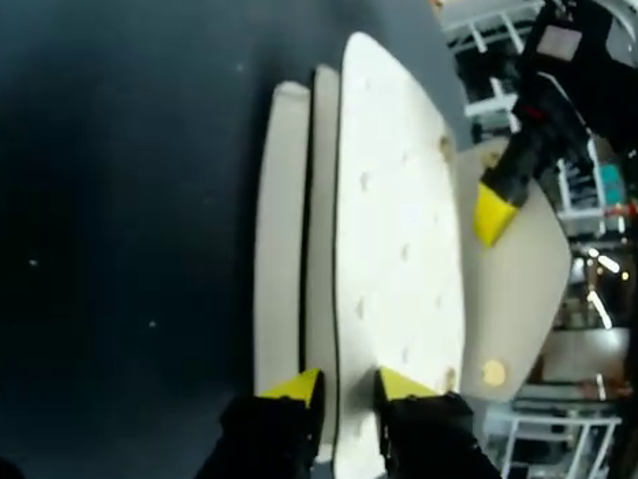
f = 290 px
> Estimate depth: the bag at (396, 234). Measure in centimetres. Just the number.
12.3
> am i right that point (523, 59) is further from camera than point (161, 464)
yes
> How far away from the viewer does point (558, 266) sit, in centimetres? Just the number.
12.3
> What is the distance between the camera and point (379, 153), in centimetres? Just the number.
11.8
> Find the depth of point (164, 52). Measure in centimetres. Just the number.
10.6
> I'd like to know the distance between the bag at (396, 234) and point (562, 88). Measure in centimetres. Just the number.
13.2
> I want to know how far point (562, 88) is from the camera. Measure in centimetres. Just the number.
10.2
